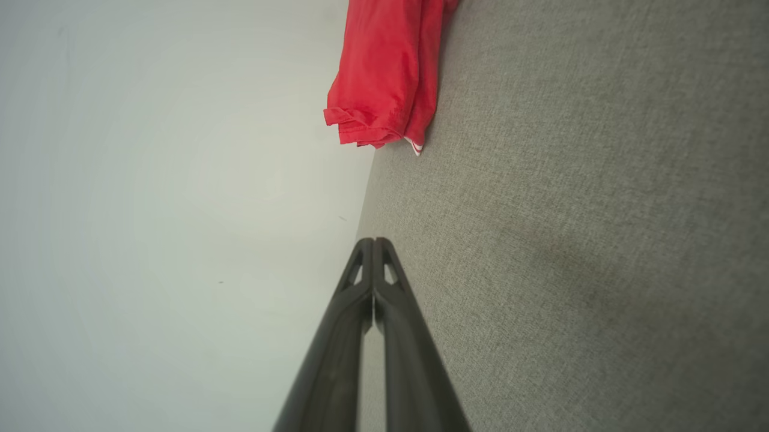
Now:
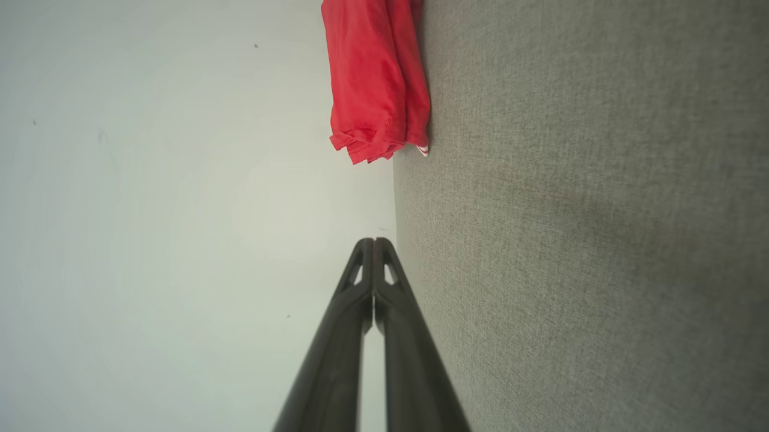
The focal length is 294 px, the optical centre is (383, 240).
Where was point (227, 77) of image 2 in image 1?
[233, 11]
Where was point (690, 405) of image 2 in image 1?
[611, 420]
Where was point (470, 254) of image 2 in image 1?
[438, 255]
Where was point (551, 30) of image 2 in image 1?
[574, 72]
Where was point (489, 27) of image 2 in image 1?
[517, 53]
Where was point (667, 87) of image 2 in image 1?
[662, 147]
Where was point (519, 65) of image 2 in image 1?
[536, 94]
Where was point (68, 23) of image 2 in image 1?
out of view
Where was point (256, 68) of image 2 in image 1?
[267, 13]
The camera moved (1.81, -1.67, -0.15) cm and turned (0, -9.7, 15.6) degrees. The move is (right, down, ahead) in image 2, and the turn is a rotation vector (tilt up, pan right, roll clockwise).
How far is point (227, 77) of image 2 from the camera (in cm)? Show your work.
In image 1: (233, 11)
Lens distortion: too large to triangulate
Estimated depth ~ 48.9 cm
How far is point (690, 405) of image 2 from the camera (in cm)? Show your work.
In image 1: (611, 420)
Lens distortion: too large to triangulate
Estimated depth ~ 10.1 cm
